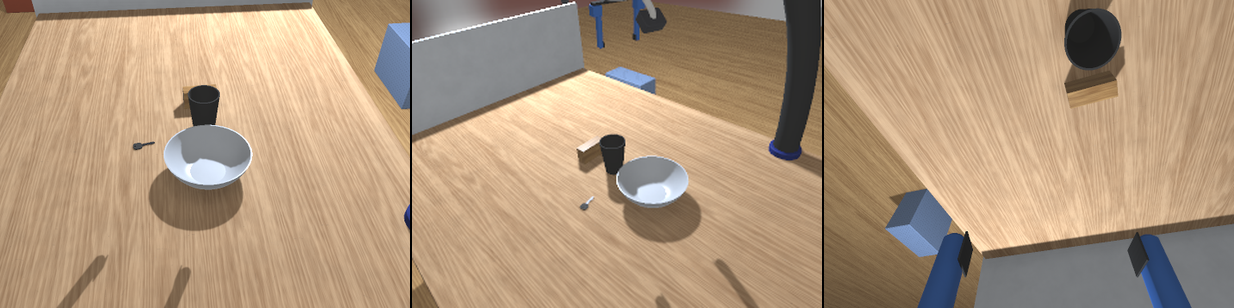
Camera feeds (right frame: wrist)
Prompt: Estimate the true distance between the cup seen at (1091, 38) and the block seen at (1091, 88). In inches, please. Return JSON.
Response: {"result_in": 3.2}

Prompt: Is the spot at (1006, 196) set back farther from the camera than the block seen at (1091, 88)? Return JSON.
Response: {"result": true}

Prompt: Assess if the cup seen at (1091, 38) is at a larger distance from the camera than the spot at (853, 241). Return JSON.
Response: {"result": false}

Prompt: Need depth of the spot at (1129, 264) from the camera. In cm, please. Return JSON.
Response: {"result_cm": 70.6}

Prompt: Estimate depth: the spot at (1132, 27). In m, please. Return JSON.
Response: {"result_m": 0.355}

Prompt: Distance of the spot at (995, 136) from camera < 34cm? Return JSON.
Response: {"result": false}

